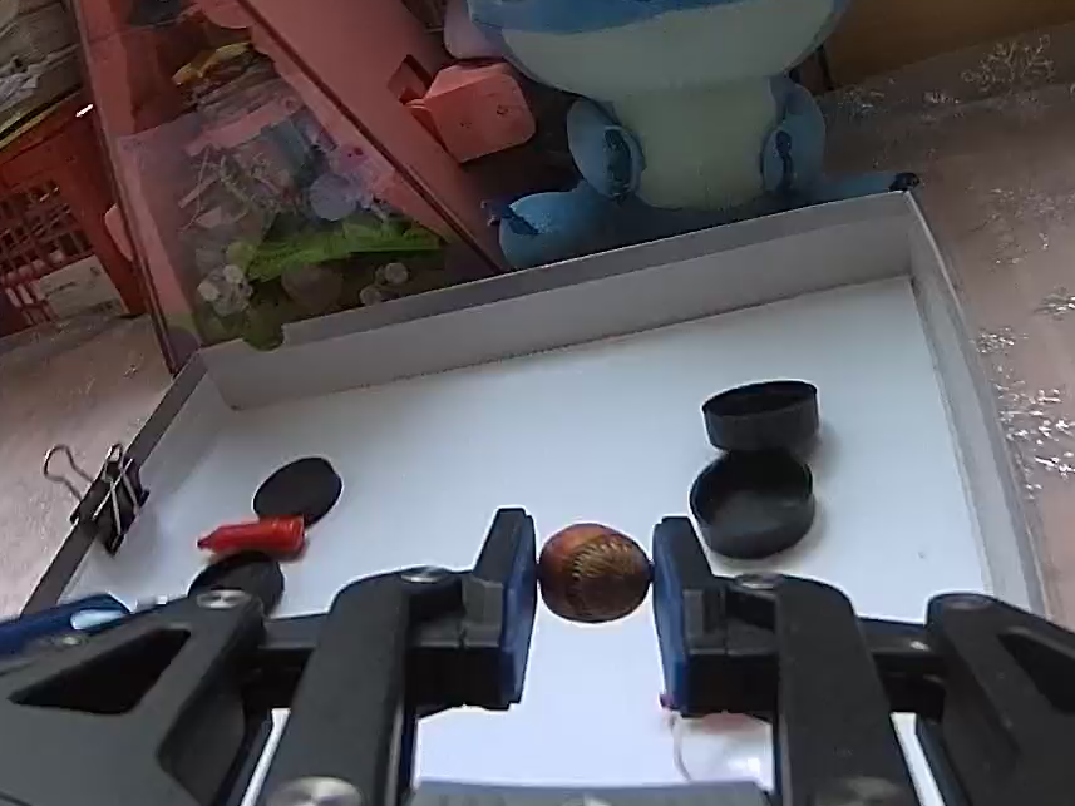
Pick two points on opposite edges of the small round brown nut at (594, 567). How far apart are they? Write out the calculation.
Actual size ≈ 1.5 cm
Edge pixels: (594, 524), (594, 622)
Size in pixels = 622 - 524 = 98 px
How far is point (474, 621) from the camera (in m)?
0.095
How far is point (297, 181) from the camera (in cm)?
38.2
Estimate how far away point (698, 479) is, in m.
0.260
